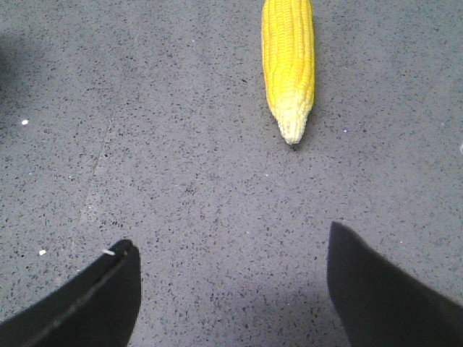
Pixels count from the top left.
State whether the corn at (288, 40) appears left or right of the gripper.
Right.
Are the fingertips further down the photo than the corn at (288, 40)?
Yes.
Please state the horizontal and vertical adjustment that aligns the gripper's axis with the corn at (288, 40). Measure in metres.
You'd move 0.049 m right and 0.063 m up.
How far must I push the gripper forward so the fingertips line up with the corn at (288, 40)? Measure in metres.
That'd be 0.249 m.
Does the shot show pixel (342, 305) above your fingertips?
No.
